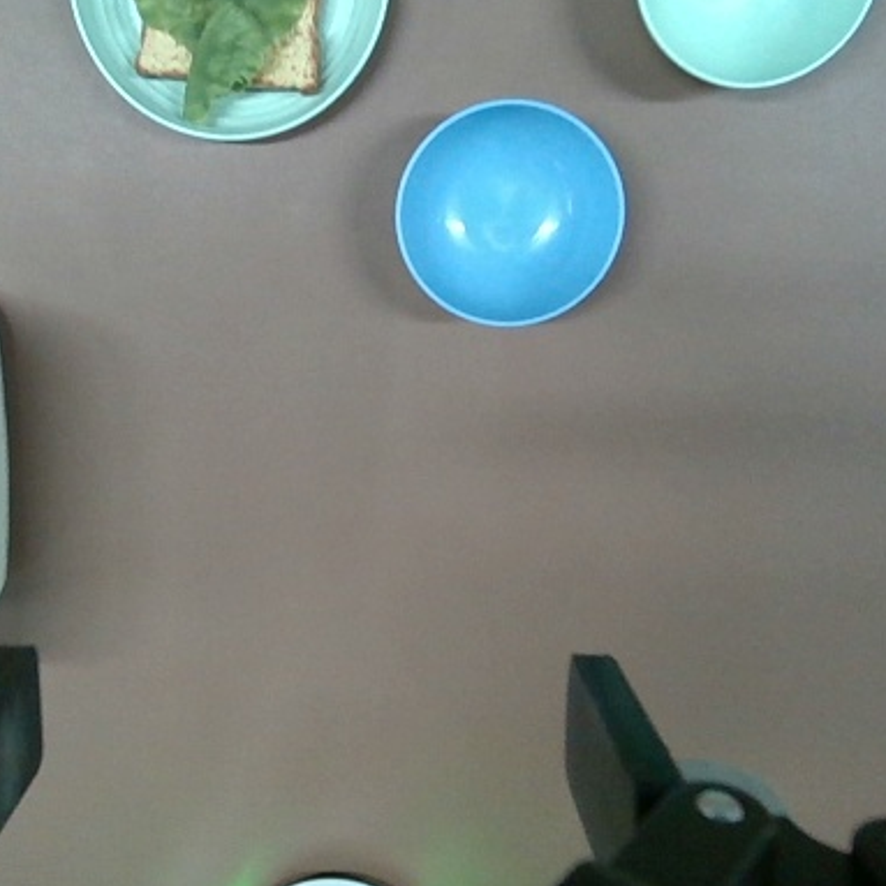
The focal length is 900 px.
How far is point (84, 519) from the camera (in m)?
0.65
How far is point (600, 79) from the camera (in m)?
0.57
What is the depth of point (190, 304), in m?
0.61
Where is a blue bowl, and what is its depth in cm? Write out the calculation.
Pixel: (510, 202)
Edge pixels: (396, 212), (623, 212)
Span in the image = 623 - 396 = 227 px
Actual span ≈ 13.5 cm
Distance = focal length × actual span / span in the image = 900 × 13.5 / 227 = 53.5 cm
